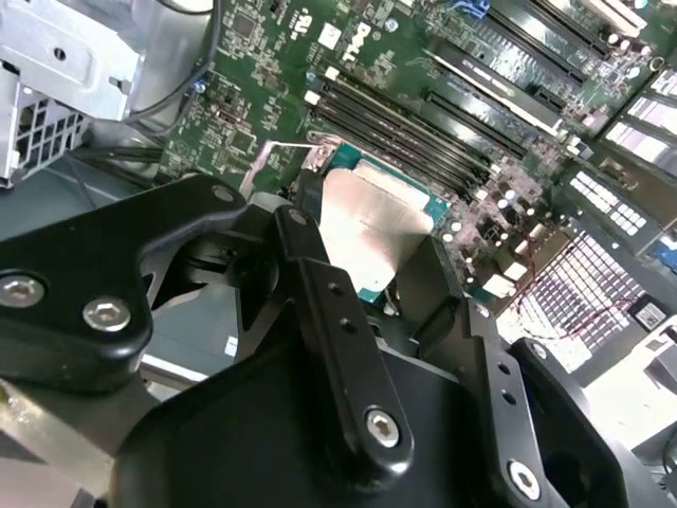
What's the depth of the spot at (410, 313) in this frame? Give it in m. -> 0.138 meters
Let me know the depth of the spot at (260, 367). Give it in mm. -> 70 millimeters
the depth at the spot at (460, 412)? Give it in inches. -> 3.2 inches
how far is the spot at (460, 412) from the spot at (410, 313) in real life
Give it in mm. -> 56 millimeters
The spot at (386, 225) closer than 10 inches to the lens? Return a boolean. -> true
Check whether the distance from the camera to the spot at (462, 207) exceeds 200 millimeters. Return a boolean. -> true
